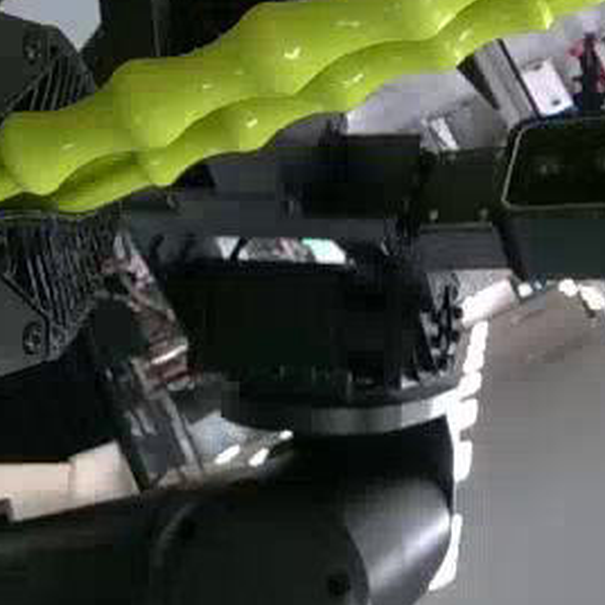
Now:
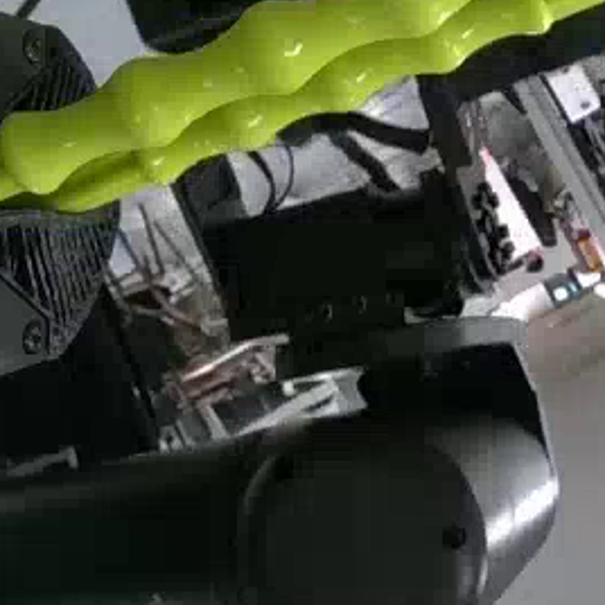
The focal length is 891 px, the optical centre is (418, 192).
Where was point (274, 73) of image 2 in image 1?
moved
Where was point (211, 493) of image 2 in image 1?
moved
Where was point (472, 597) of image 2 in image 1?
moved
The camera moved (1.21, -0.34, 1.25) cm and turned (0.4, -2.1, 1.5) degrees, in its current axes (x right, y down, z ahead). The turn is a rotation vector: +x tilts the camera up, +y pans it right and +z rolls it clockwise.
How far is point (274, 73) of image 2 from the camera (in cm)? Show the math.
Same point in image 1: it moved, so can't triangulate
Estimated depth: about 13.0 cm
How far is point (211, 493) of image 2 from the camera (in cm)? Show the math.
Same point in image 1: it moved, so can't triangulate
Estimated depth: about 28.6 cm
